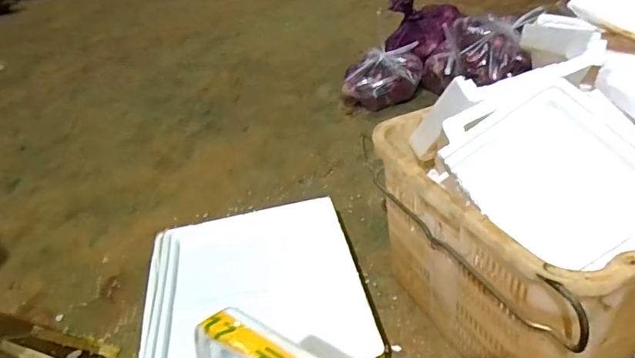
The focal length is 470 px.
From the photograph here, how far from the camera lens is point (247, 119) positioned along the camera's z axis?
1765mm

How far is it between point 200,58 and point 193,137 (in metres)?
0.766

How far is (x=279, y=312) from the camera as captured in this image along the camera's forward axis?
924 millimetres

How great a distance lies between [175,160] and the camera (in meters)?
1.558

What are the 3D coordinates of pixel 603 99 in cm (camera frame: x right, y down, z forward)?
(39.2, -11.0, 63.9)

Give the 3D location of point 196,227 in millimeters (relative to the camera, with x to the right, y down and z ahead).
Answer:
(-294, 119, 1129)

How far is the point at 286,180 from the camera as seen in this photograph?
4.578 feet

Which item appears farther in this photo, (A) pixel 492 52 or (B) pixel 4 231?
(A) pixel 492 52

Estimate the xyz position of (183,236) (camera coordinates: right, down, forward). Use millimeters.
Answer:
(-318, 136, 1100)

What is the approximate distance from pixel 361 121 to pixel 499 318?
106.2 cm

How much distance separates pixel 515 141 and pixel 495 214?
112mm

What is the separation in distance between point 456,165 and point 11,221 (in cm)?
124.3

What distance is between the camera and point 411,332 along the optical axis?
91.9cm

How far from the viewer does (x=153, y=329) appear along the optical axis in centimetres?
87.5

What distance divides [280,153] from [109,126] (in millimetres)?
747

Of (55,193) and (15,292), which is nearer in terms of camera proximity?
(15,292)

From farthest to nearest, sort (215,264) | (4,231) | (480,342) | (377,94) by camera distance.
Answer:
(377,94) > (4,231) > (215,264) > (480,342)

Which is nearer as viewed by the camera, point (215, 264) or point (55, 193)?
point (215, 264)

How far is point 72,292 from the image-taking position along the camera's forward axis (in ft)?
3.611

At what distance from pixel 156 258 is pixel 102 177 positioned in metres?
0.584

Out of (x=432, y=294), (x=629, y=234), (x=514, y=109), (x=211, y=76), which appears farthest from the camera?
(x=211, y=76)

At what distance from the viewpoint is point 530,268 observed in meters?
0.552

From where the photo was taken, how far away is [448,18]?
193.1 centimetres
